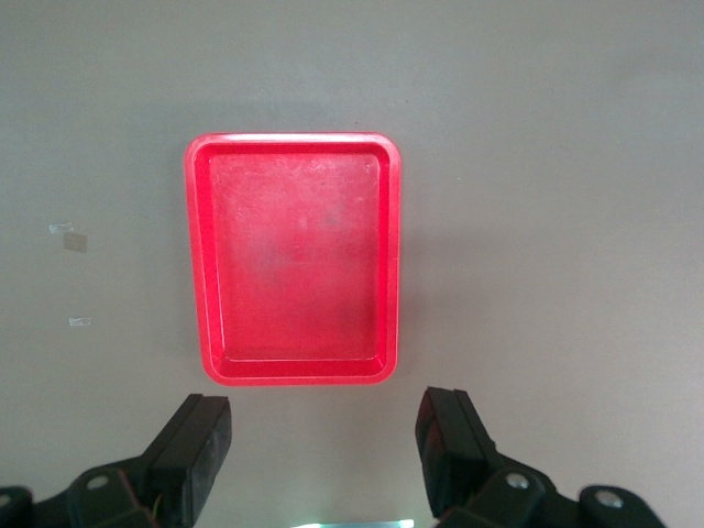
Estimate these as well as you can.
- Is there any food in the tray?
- No, there is no food in the tray.
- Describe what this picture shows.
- An empty red tray lies on a plain grey surface, with two black gripper fingers reaching in from the bottom and a few small bits of tape off to the left.
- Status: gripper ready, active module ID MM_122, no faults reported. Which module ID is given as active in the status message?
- The active module ID is MM_122.
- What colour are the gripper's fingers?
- The gripper's fingers are black.
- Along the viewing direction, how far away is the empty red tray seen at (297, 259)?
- Approx. 57.2 cm
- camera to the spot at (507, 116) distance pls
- Approx. 53.7 cm
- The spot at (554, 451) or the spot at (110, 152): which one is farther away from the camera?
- The spot at (554, 451)
